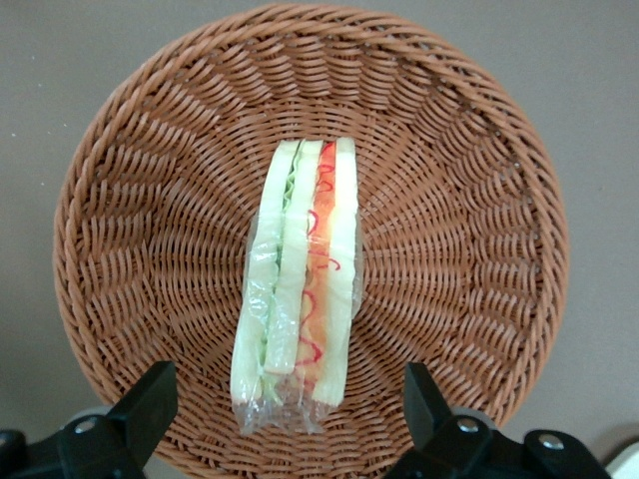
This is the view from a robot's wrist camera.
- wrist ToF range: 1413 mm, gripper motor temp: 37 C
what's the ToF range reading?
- 1413 mm
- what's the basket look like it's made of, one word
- Wicker
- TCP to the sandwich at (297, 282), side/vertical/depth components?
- right by 0.001 m, up by 0.035 m, forward by 0.010 m
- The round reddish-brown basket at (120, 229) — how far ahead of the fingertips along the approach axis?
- roughly 0.088 m
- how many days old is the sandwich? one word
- Unknown
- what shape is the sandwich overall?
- long and narrow, roughly rectangular
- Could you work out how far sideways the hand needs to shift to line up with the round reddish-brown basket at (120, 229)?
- left by 0.114 m
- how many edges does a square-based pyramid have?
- eight edges
